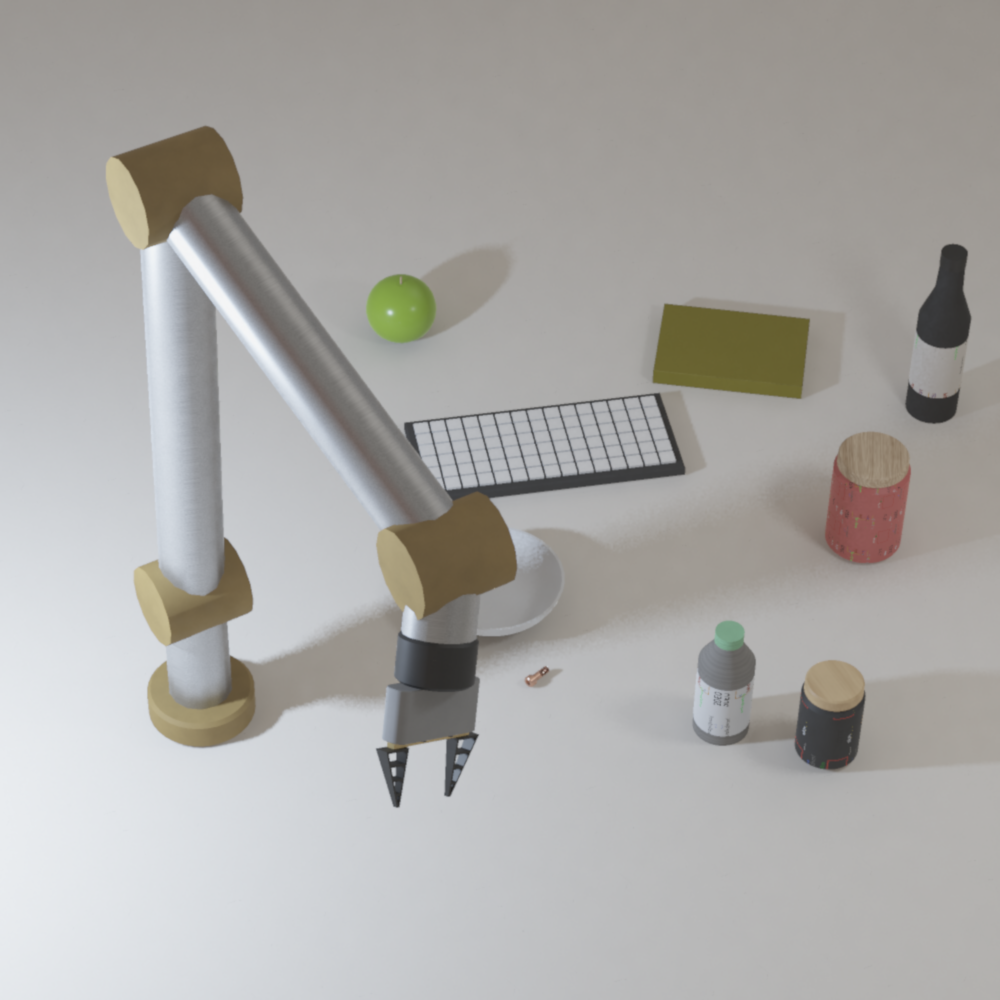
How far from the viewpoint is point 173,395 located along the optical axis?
283.5 cm

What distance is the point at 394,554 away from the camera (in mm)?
2626

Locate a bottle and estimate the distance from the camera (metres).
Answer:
(940, 343), 3.454 metres

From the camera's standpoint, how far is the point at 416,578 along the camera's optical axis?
102.33 inches

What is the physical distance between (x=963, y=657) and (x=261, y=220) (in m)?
1.076

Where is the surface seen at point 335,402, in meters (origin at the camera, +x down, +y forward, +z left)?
(-0.084, 2.635, 0.142)

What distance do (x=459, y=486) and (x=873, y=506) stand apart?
0.465 meters

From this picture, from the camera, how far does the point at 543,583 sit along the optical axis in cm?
332.1

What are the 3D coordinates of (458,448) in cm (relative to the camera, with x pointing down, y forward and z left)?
(-5.8, 347.0, 4.7)

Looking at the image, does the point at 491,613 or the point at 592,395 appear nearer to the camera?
the point at 491,613

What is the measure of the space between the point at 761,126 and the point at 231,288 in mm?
1442

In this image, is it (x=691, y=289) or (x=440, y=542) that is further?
(x=691, y=289)

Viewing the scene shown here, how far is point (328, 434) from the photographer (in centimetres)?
263.8

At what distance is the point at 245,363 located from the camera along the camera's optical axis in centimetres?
359.4

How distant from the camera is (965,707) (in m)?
3.219

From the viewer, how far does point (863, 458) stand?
3302 mm

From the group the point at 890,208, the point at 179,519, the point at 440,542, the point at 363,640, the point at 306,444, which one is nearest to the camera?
the point at 440,542

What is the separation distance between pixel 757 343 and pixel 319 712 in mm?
756
